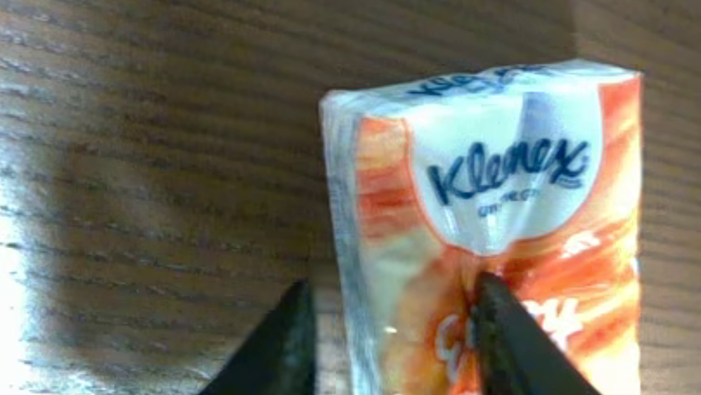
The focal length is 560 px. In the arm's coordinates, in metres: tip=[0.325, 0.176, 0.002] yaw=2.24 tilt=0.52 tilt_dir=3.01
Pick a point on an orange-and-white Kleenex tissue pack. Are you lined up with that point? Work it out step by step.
Orange-and-white Kleenex tissue pack: pixel (504, 222)
Going straight down, the gripper lands at: (385, 330)
Error right in the image ≈ 0.017 m
Error up in the image ≈ 0.020 m
Image right, in the arm's axes = (cos(yaw), sin(yaw)) = (cos(2.24), sin(2.24)) = (-0.620, 0.784)
Image up, in the arm's axes = (-sin(yaw), cos(yaw)) = (-0.784, -0.620)
Move = error right · image right + error up · image up = 0.017 · (-0.620, 0.784) + 0.020 · (-0.784, -0.620) = (-0.026, 0.001) m
Goal = tip + move = (0.325, 0.176) + (-0.026, 0.001) = (0.299, 0.177) m
Distance to move = √((-0.026)² + 0.001²) = 0.026 m
Lined up (within 0.02 m)? 0.026 ≥ 0.02, so no
